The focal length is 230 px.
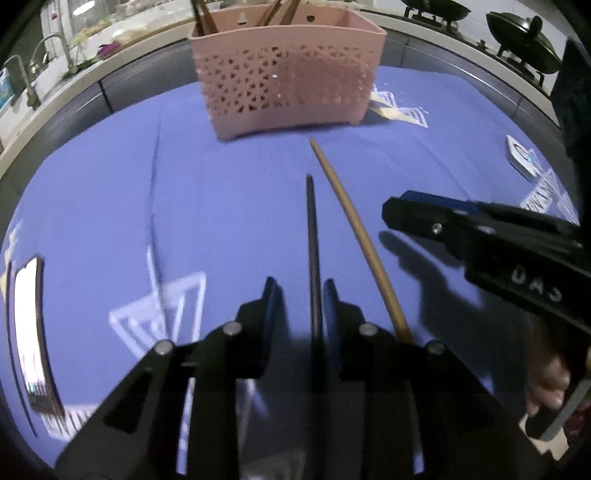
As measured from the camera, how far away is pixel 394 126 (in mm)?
219

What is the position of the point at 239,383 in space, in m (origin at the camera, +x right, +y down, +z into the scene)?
(-0.033, 0.083, 0.103)

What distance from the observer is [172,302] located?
4.75 inches

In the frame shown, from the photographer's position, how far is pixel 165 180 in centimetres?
16.9

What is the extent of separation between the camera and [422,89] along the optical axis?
0.308 meters

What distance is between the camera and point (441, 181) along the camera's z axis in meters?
0.181

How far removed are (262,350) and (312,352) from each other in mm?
53

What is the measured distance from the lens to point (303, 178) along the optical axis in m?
0.171

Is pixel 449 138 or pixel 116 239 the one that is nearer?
pixel 116 239

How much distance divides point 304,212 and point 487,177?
223mm

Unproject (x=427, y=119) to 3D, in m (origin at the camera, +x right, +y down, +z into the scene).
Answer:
(0.169, -0.150, 0.239)

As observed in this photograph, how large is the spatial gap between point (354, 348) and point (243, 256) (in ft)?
0.300

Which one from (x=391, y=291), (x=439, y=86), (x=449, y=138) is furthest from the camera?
(x=439, y=86)

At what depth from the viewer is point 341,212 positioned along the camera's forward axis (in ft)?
0.517

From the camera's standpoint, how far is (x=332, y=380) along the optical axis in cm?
10.5

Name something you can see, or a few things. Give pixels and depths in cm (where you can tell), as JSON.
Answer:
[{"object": "wooden chopstick", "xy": [357, 228], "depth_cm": 14.9}, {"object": "pink perforated basket", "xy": [288, 70], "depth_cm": 14.9}, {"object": "black chopstick", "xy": [312, 236], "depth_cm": 14.6}, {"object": "phone", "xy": [31, 328]}]

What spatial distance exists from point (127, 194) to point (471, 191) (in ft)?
1.069

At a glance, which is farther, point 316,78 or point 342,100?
point 342,100
